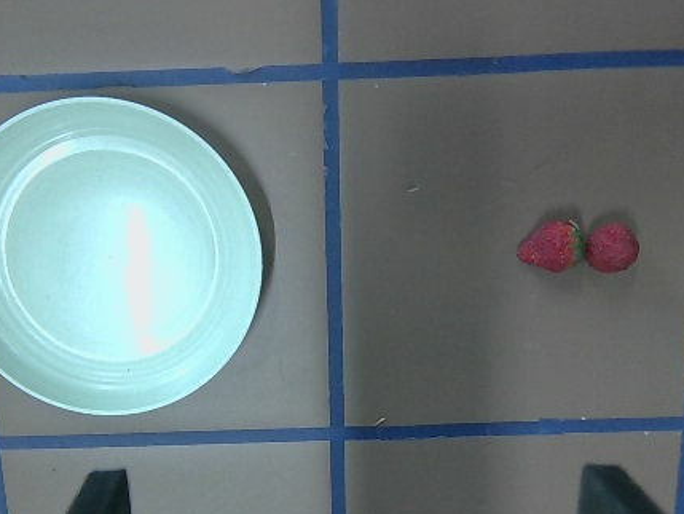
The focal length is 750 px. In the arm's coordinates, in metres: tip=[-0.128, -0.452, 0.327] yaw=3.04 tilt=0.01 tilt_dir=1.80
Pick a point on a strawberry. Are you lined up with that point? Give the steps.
Strawberry: at (554, 248)
Where the gripper would land: (327, 253)
Error right in the image ≈ 0.137 m
Error up in the image ≈ 0.004 m
Image right, in the arm's axes = (cos(yaw), sin(yaw)) = (cos(3.04), sin(3.04)) = (-0.995, 0.101)
Image up, in the arm's axes = (-sin(yaw), cos(yaw)) = (-0.101, -0.995)
Move = error right × image right + error up × image up = 0.137 × (-0.995, 0.101) + 0.004 × (-0.101, -0.995) = (-0.137, 0.010) m
New position = tip + move = (-0.128, -0.452) + (-0.137, 0.010) = (-0.265, -0.442) m
Distance to move = √((-0.137)² + 0.010²) = 0.137 m
Lined up (within 0.02 m)? 0.137 ≥ 0.02, so no
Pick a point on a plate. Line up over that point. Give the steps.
Plate: at (101, 249)
Where the gripper would land: (327, 253)
Error right in the image ≈ -0.144 m
Error up in the image ≈ 0.005 m
Image right, in the arm's axes = (cos(yaw), sin(yaw)) = (cos(3.04), sin(3.04)) = (-0.995, 0.101)
Image up, in the arm's axes = (-sin(yaw), cos(yaw)) = (-0.101, -0.995)
Move = error right × image right + error up × image up = -0.144 × (-0.995, 0.101) + 0.005 × (-0.101, -0.995) = (0.143, -0.020) m
New position = tip + move = (-0.128, -0.452) + (0.143, -0.020) = (0.015, -0.472) m
Distance to move = √(0.143² + (-0.020)²) = 0.144 m
Lined up before the move (within 0.02 m)? 0.144 ≥ 0.02, so no
